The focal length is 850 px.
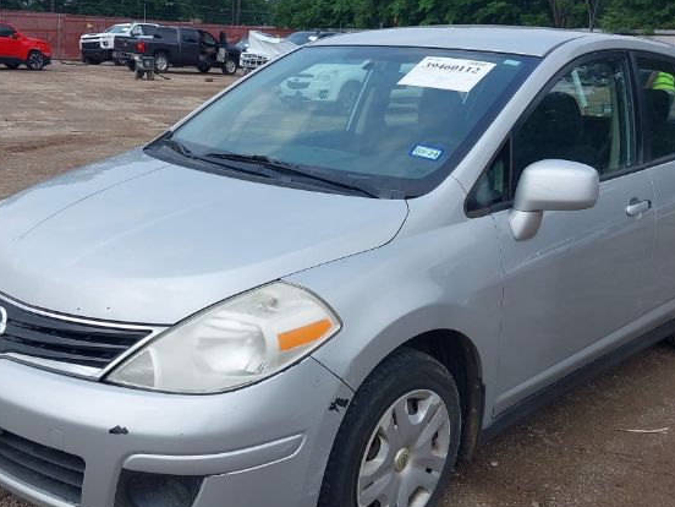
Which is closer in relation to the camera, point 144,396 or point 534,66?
point 144,396

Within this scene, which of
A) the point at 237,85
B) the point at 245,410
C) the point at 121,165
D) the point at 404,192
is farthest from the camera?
the point at 237,85

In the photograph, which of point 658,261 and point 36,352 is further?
point 658,261

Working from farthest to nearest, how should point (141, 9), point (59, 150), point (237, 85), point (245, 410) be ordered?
point (141, 9) → point (59, 150) → point (237, 85) → point (245, 410)

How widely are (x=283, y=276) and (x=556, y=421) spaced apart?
202 centimetres

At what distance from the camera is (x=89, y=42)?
35.0 metres

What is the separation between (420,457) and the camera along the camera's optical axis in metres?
2.83

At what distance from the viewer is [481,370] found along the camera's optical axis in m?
3.02

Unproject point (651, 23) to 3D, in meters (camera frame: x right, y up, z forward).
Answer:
(16.64, 12.19, 46.46)

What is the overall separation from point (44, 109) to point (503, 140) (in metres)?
15.2

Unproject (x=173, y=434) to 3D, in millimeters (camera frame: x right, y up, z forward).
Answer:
(-436, -478, 2231)

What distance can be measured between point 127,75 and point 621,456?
28870 millimetres

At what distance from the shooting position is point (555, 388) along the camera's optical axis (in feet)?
11.7

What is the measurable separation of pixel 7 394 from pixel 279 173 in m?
1.31

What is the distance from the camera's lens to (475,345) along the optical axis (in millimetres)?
2950

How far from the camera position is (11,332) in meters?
2.48

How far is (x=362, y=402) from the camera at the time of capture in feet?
8.28

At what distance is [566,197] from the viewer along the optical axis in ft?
9.71

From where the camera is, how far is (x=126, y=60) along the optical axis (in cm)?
3256

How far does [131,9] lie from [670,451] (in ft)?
220

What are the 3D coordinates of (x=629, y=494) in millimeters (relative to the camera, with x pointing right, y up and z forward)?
(1132, -936, 3371)

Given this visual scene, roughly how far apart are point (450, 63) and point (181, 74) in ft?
102

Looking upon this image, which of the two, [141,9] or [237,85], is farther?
[141,9]
